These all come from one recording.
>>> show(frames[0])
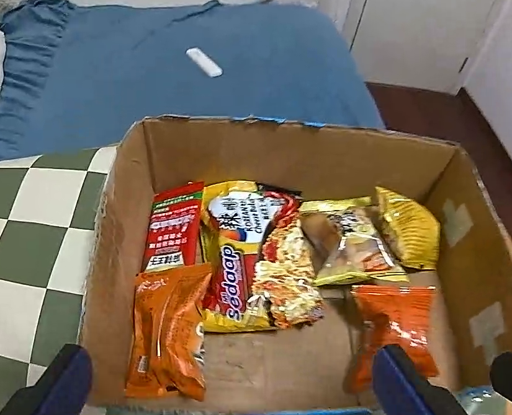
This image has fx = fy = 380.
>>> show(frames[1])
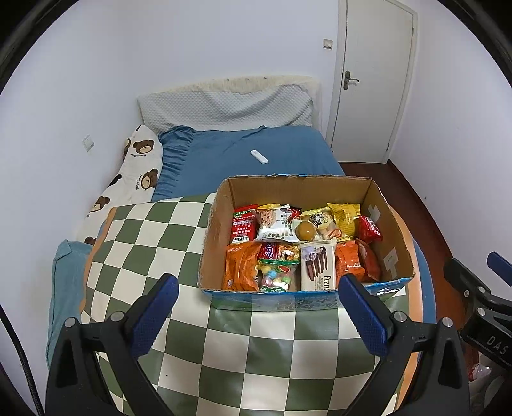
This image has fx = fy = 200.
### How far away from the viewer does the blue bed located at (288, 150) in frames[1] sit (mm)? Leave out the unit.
1251

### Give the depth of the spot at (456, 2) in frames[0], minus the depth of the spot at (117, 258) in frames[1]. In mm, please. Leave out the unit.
1181

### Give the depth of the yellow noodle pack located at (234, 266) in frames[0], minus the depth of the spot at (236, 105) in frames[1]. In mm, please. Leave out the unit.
-1028

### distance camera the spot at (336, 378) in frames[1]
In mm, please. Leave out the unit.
227

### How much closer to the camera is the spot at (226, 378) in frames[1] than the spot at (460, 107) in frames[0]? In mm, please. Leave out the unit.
1806

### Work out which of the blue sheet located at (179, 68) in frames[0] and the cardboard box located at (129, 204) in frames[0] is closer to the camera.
cardboard box

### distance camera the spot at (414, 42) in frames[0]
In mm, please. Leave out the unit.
1773

